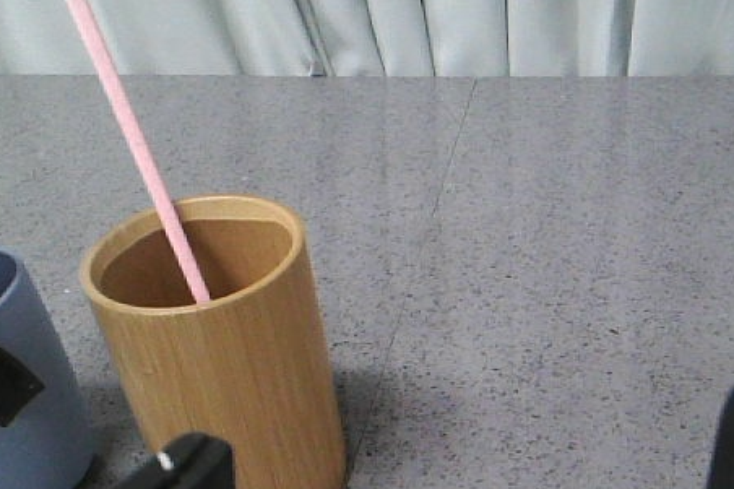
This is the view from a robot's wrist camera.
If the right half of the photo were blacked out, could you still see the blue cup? yes
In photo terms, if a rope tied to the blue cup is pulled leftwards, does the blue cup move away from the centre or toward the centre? away from the centre
